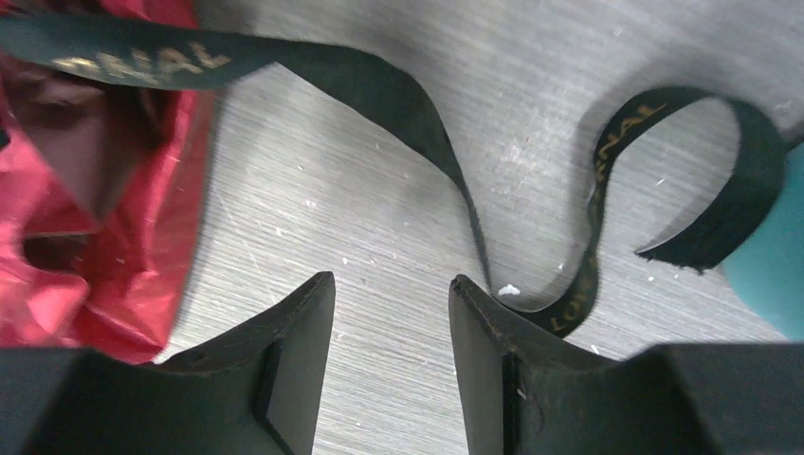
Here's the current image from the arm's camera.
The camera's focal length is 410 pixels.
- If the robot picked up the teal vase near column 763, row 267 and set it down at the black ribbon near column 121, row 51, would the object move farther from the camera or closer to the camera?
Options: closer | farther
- closer
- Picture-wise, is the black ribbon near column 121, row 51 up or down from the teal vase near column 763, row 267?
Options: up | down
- up
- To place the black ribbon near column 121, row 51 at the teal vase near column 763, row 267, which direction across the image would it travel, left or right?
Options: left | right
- right
